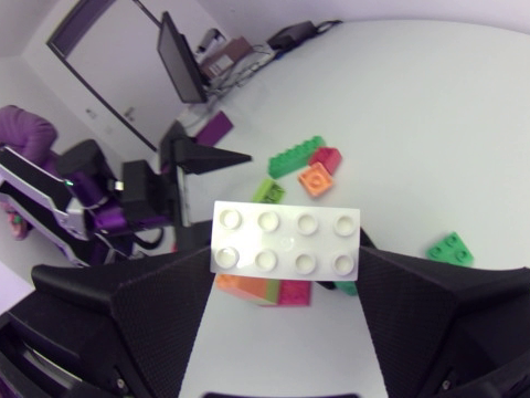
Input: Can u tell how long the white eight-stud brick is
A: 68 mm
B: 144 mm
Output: A
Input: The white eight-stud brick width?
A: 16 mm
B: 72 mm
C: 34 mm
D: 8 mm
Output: C
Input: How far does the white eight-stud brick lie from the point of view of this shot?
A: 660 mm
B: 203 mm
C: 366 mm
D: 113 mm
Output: D
